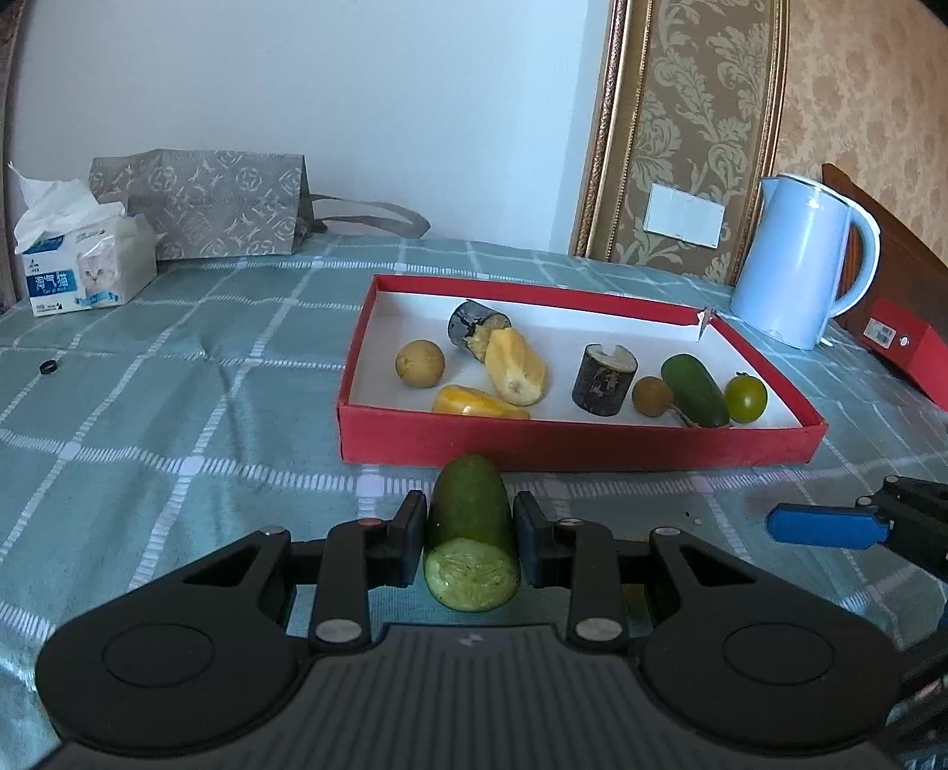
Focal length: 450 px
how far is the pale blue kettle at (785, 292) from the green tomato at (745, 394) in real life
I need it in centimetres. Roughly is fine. approximately 34 centimetres
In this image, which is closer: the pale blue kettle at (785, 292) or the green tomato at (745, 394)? the green tomato
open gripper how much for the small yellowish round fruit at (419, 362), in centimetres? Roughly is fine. approximately 3 centimetres
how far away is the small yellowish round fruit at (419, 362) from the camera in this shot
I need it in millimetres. approximately 253 millimetres
